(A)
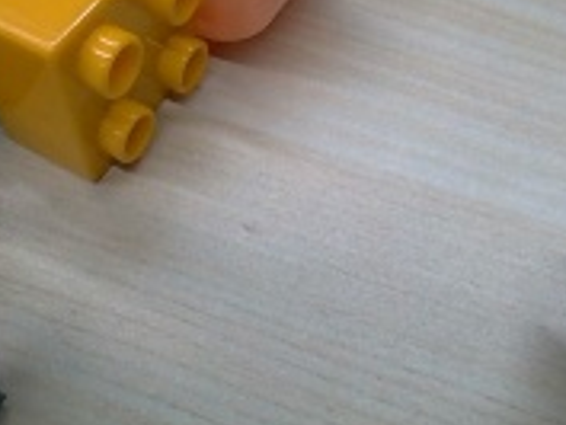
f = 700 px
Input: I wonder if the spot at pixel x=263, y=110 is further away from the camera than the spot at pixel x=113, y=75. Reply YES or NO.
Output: YES.
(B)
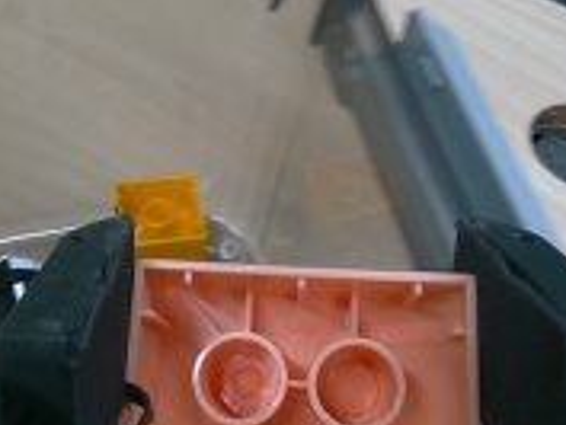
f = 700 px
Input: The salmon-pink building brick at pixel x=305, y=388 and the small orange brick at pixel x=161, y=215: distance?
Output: 0.176m.
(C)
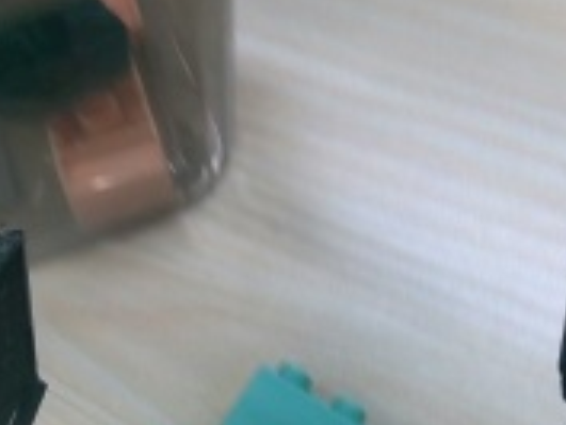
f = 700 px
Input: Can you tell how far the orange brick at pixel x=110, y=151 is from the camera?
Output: 0.207m.
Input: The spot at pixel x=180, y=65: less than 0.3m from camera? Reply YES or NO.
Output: YES.
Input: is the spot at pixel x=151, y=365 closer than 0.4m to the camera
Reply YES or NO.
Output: YES.
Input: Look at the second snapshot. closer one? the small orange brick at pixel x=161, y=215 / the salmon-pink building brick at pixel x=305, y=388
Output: The salmon-pink building brick.
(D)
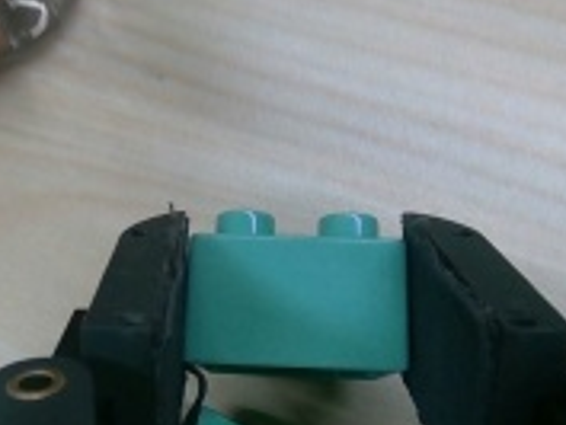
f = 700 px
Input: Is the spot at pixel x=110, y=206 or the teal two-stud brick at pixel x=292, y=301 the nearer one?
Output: The teal two-stud brick at pixel x=292, y=301.
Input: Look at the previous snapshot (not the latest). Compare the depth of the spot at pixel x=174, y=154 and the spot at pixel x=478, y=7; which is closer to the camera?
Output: The spot at pixel x=174, y=154.
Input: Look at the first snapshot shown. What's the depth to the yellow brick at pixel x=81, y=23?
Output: 0.088m.
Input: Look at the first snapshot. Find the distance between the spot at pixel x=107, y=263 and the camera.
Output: 0.107m.
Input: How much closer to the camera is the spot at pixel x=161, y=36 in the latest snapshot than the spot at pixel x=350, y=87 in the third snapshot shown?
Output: 0.087m.
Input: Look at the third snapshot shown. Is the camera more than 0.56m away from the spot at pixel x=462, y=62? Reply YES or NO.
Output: NO.
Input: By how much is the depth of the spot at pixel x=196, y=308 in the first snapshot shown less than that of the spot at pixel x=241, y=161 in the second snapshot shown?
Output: 0.152m.
